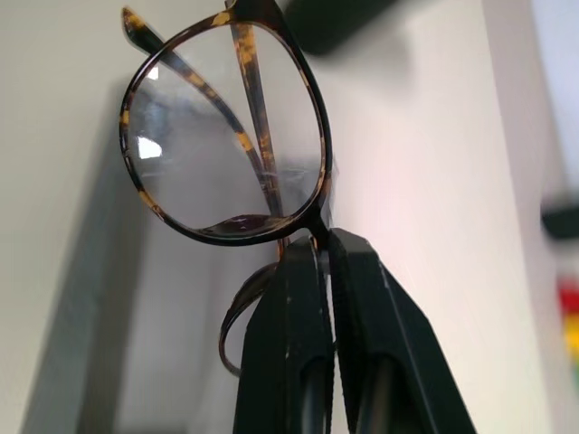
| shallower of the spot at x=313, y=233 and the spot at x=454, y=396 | The spot at x=454, y=396 |
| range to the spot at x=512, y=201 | 43.4 centimetres |
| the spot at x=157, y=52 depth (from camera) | 11.2 centimetres |
